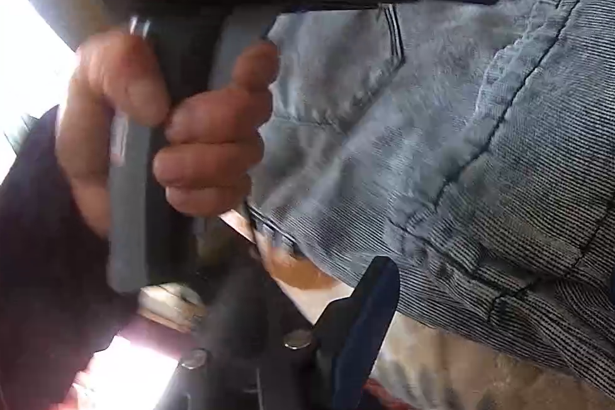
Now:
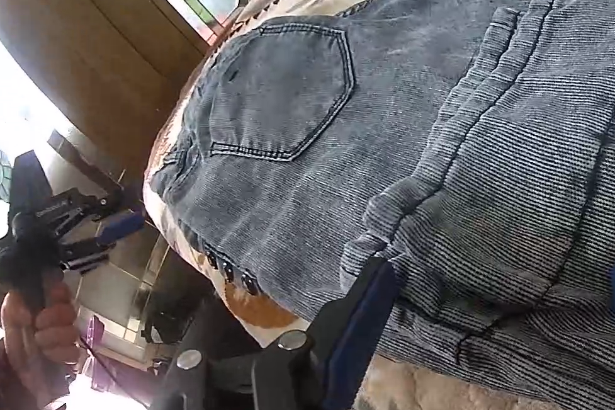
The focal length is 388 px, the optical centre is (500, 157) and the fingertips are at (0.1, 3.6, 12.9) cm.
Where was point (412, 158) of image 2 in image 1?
[458, 128]
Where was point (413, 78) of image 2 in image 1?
[459, 51]
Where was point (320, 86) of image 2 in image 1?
[367, 57]
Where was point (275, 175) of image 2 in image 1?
[322, 143]
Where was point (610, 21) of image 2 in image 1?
out of view
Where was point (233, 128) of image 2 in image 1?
[279, 96]
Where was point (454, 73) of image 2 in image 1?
[500, 45]
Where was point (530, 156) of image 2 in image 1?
[573, 124]
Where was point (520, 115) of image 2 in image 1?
[565, 81]
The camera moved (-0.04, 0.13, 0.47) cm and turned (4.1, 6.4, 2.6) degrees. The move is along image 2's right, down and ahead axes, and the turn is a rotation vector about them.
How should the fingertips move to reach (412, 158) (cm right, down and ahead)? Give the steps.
Match in image 1: (458, 128)
Lens distortion: small
Corrected for the turn = (458, 128) rotated by (-4.1, -6.4, -2.6) degrees = (413, 159)
Shift in x = 413 - 412 = 1 px, too small to triangulate
Depth ~ 17.8 cm
Right of the camera = (x - centre x) * depth / focal length = (412 - 500) * 17.8 / 388 = -4.0 cm
Down from the camera = (y - centre y) * depth / focal length = (158 - 157) * 17.8 / 388 = 0.0 cm
From the fingertips = (right, down, depth) - fingertips = (-4.0, 0.0, 17.8) - (0.1, 3.6, 12.9) = (-4.1, -3.6, 4.9) cm
Between the fingers? no
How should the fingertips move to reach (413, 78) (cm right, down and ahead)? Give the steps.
Match in image 1: (459, 51)
Lens distortion: small
Corrected for the turn = (459, 51) rotated by (-4.1, -6.4, -2.6) degrees = (411, 82)
Shift in y = 82 - 78 = 4 px, too small to triangulate
Depth ~ 20.4 cm
Right of the camera ~ -4.7 cm
Down from the camera ~ -4.3 cm
From the fingertips = (right, down, depth) - fingertips = (-4.7, -4.3, 20.4) - (0.1, 3.6, 12.9) = (-4.8, -7.9, 7.5) cm
Between the fingers? no
